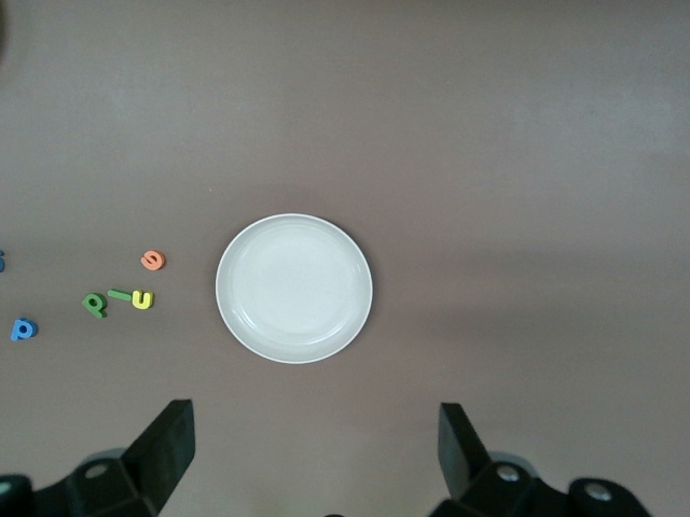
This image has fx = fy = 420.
Estimate, in the real 3D scene, the distance from the spot at (674, 267) to the spot at (284, 143).
Options: 0.538 m | 0.363 m
Answer:
0.538 m
dist the spot at (452, 234) to the spot at (373, 334)?
Options: 0.171 m | 0.374 m
Answer:
0.171 m
Based on this photo, what's the distance between the spot at (554, 158) and the spot at (345, 233)?
Options: 0.499 m | 1.607 m | 0.278 m | 0.896 m
Answer:
0.278 m
Say the depth of the spot at (284, 143).
Options: 0.514 m | 0.292 m
Answer:
0.514 m
What's the depth to the spot at (315, 361)?
Options: 0.390 m | 0.556 m | 0.193 m | 0.274 m
Answer:
0.556 m
distance camera the spot at (554, 158)
Options: 0.169 m | 0.519 m | 0.296 m | 0.096 m
Answer:
0.519 m
